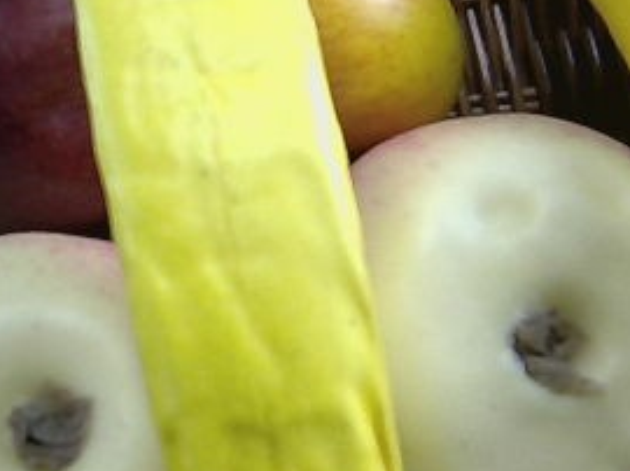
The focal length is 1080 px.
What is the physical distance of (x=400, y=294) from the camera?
0.175 m

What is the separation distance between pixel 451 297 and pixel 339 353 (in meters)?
0.040

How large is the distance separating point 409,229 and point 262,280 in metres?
0.045

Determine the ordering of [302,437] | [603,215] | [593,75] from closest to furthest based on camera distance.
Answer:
[302,437]
[603,215]
[593,75]

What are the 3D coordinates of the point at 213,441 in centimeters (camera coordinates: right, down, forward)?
(-1.3, 2.6, 13.9)

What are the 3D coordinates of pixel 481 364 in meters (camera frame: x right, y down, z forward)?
(0.025, 0.020, 0.173)

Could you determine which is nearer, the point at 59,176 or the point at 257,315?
the point at 257,315

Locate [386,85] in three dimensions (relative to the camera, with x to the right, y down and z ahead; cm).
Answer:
(1.3, -2.8, 20.0)

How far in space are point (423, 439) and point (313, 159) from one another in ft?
0.179

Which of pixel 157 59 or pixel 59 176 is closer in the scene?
pixel 157 59

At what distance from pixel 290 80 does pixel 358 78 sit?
0.054 m

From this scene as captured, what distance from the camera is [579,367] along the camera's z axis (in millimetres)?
175

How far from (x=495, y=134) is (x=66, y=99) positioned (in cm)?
7.5

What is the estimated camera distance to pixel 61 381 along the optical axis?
0.169 m

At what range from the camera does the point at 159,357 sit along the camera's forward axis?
0.140 m

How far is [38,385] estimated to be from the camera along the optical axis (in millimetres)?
168

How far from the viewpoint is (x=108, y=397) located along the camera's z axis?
0.551 ft

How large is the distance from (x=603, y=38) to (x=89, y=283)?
129 mm

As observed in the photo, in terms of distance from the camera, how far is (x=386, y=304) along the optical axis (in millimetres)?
175

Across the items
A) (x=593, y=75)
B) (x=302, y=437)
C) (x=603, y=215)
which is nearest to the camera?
(x=302, y=437)

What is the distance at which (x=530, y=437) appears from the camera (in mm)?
173

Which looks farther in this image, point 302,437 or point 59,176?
point 59,176

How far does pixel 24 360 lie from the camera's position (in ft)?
0.555
